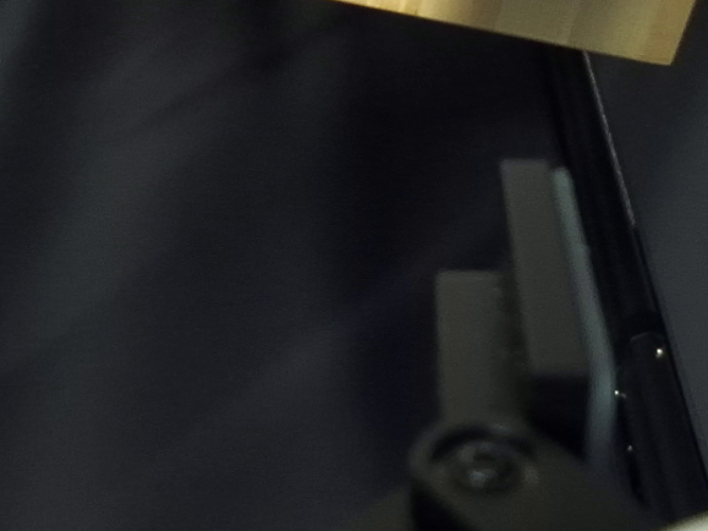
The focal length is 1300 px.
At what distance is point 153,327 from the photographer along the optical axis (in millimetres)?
709

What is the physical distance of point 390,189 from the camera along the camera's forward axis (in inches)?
32.06

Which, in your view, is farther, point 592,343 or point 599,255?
point 599,255

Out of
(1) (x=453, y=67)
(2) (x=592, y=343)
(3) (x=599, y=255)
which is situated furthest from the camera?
(1) (x=453, y=67)

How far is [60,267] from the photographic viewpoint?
0.73 metres

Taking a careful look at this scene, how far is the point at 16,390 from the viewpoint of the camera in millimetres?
669

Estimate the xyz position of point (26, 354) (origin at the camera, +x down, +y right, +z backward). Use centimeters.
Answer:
(4.6, -17.0, -68.4)

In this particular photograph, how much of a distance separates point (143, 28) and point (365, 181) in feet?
0.64

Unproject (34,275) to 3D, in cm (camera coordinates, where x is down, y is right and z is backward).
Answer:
(0.5, -17.4, -72.0)

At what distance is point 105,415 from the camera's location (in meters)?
0.67

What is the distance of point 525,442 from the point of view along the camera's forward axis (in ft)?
0.34

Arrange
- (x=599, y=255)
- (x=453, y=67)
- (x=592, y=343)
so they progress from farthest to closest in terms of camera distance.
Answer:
(x=453, y=67) > (x=599, y=255) > (x=592, y=343)

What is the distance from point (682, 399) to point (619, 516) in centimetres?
67.2

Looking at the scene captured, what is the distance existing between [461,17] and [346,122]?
272 mm

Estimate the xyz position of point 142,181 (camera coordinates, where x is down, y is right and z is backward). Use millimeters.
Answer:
(-51, -126, -784)

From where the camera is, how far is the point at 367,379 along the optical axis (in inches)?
27.90

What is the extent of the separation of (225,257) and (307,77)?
17.8cm

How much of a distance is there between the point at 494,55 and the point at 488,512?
33.43 inches

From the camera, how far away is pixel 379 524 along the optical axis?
4.17 inches

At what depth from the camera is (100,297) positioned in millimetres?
717

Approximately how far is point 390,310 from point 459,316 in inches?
24.27
